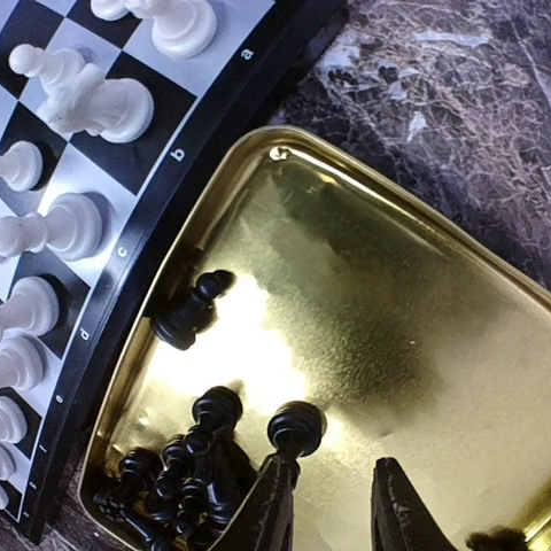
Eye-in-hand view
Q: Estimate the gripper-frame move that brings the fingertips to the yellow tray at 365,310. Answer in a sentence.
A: Seen from the gripper's frame, the fingertips reach the yellow tray by moving 10mm to the right, 29mm up and 37mm forward.
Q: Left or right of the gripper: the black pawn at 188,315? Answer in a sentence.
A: Aligning the TCP with the black pawn at 188,315 requires a shift to the left.
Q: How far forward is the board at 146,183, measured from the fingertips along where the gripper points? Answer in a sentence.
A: The along-axis distance from the fingertips to the board works out to 35mm.
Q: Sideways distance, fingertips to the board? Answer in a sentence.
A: With respect to the gripper tips, the lateral displacement of the board is 50mm to the left.
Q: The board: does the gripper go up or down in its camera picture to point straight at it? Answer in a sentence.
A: To point right at the board, the image-frame shift for the gripper is up.
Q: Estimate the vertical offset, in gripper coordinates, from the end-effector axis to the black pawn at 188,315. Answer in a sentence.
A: The gripper's vertical error to the black pawn at 188,315, expressed in its own frame, is 30mm up.
